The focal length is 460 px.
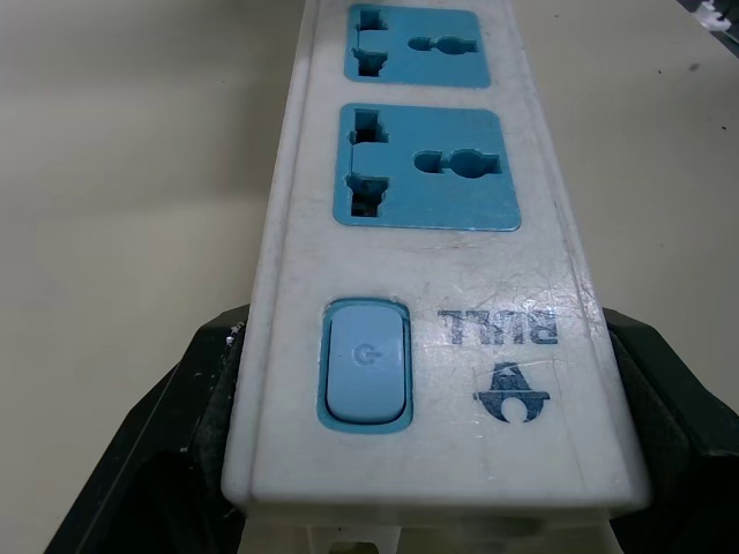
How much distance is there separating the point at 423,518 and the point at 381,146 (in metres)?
0.065

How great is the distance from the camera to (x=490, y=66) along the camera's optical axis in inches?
4.11

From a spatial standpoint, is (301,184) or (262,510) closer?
(262,510)

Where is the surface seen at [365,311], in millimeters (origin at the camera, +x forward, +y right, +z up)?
(70, -1, -5)

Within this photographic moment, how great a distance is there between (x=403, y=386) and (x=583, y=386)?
0.026m

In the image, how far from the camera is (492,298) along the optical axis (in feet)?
0.237

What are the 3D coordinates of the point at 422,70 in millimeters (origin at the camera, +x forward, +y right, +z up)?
(101, 12, 47)

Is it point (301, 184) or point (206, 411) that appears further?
point (301, 184)

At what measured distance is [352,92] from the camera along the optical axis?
0.317 feet

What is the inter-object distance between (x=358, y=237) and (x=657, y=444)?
5.3 centimetres

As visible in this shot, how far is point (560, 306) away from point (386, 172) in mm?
39

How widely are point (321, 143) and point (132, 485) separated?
0.212 feet

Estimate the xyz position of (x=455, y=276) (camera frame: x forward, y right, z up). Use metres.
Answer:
(0.074, 0.014, 0.000)

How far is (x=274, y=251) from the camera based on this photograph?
0.075 meters

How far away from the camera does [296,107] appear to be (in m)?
0.095

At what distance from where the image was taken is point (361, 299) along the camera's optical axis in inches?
2.80

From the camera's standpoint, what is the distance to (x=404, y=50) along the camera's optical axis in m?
0.105

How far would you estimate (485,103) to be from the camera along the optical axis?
97mm

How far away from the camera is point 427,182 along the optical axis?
84 millimetres

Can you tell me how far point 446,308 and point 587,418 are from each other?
2.5 centimetres

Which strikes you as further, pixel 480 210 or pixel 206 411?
pixel 480 210
